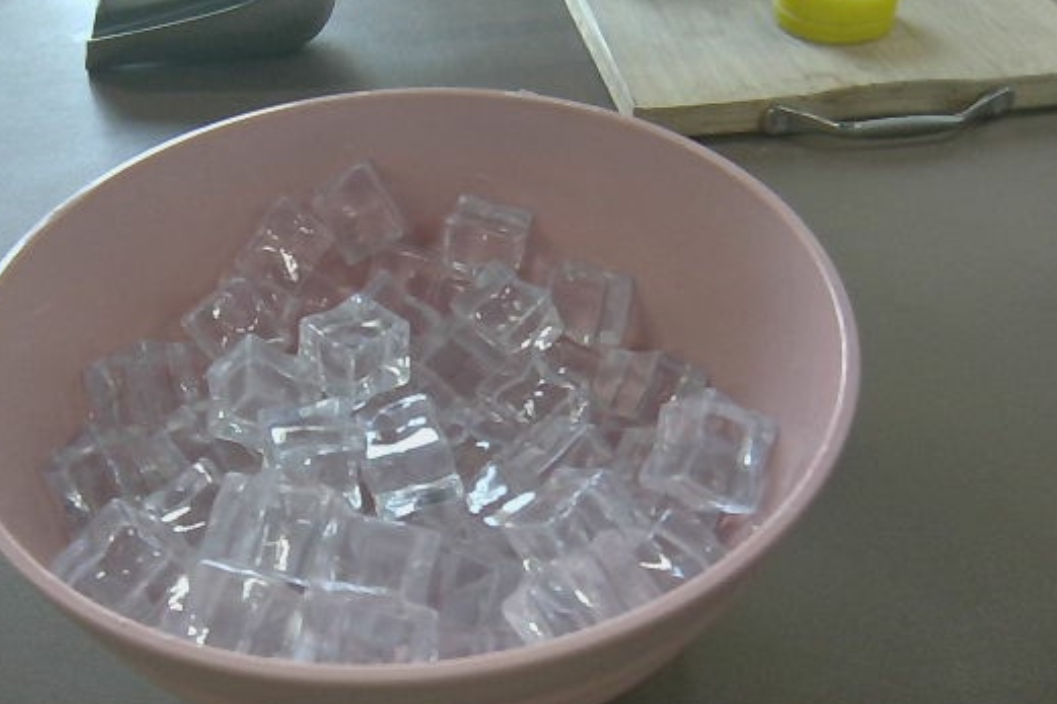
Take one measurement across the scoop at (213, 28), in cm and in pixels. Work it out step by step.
Actual span ~ 11.9 cm
Opposite edges: (94, 28), (321, 28)
Span in the image = 321 - 94 = 227 px
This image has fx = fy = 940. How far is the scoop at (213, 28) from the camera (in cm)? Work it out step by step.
Distance from the camera = focal length * actual span / span in the image = 940 * 11.9 / 227 = 49.3 cm
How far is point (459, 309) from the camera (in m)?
0.280
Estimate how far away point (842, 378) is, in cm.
19.9
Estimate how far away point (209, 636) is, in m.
0.195
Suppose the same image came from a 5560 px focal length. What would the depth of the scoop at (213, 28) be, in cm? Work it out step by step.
Distance from the camera = focal length * actual span / span in the image = 5560 * 11.9 / 227 = 291.5 cm
